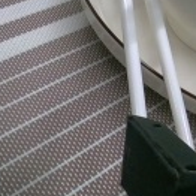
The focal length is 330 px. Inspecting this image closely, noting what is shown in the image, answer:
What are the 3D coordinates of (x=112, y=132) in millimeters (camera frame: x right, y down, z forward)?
(7, 17, 164)

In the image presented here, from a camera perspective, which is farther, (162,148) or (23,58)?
(23,58)

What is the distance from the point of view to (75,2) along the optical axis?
21.0 centimetres

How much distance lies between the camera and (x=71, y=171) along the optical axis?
0.144 m

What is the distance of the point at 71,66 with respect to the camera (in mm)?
178

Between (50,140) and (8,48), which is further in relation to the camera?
(8,48)

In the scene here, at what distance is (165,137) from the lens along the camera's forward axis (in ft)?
0.295

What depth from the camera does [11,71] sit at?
16.4 centimetres

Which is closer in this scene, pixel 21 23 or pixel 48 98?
pixel 48 98

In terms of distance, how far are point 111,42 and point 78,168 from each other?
5.9 centimetres

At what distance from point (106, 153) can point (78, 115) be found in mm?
23

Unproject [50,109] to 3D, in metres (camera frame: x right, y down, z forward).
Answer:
(-0.024, 0.006, 0.158)

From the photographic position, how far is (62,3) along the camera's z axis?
0.205 m

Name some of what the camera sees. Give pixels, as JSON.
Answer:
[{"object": "saucer", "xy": [150, 53]}]

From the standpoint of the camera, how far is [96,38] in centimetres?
19.7

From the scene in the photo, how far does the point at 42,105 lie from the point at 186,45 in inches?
3.74

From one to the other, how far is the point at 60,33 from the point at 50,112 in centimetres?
5.5

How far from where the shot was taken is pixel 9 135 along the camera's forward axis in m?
0.143
